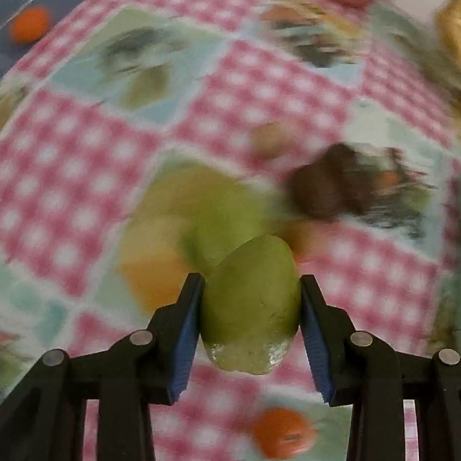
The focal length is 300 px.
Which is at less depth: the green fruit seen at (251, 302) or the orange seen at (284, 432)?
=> green fruit
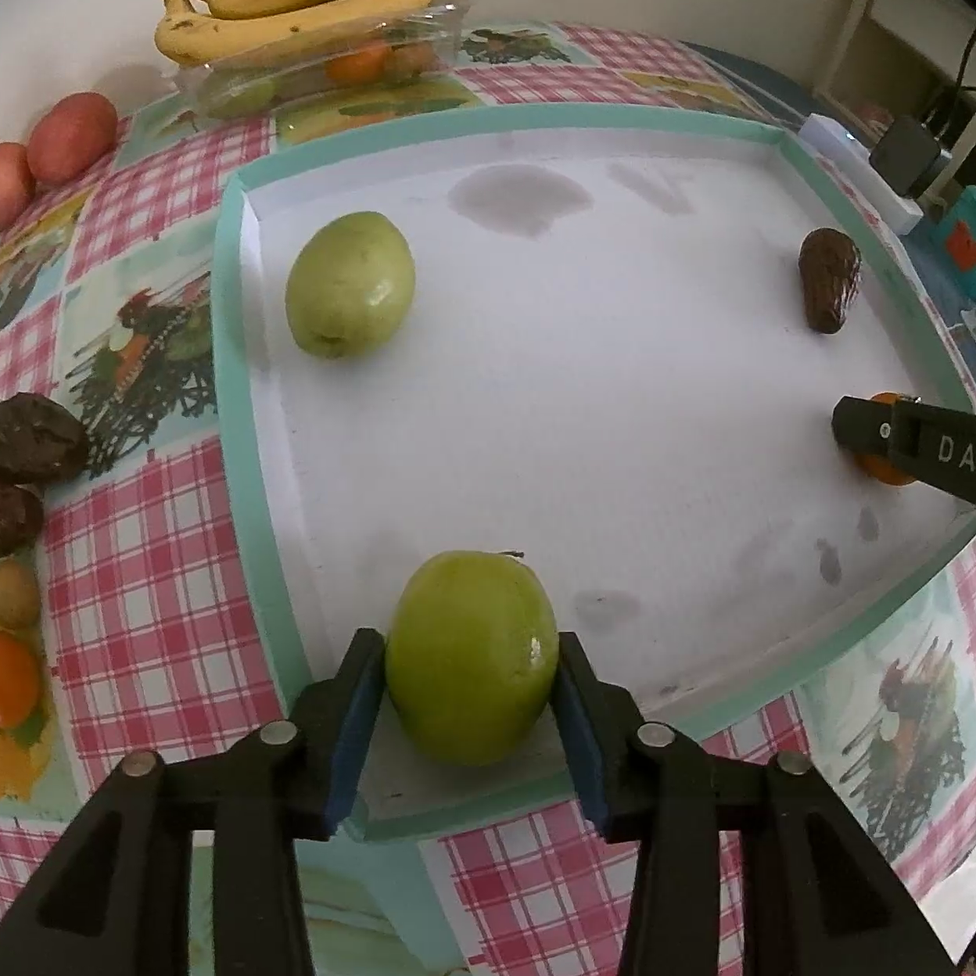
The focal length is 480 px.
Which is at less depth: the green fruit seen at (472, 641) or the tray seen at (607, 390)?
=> green fruit
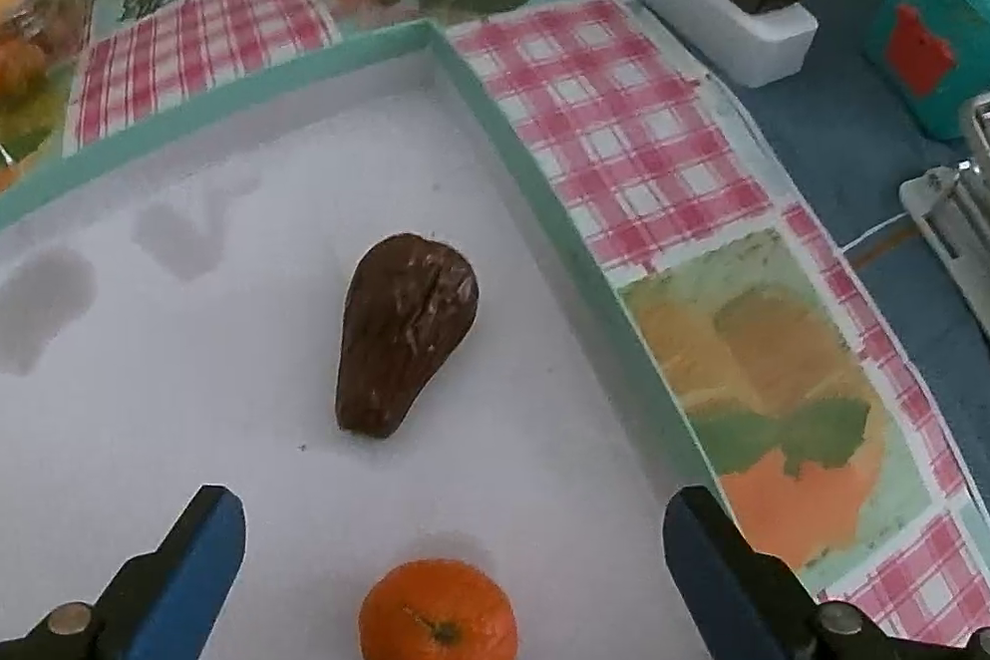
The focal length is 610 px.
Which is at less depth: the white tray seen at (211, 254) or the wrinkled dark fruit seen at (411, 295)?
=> wrinkled dark fruit
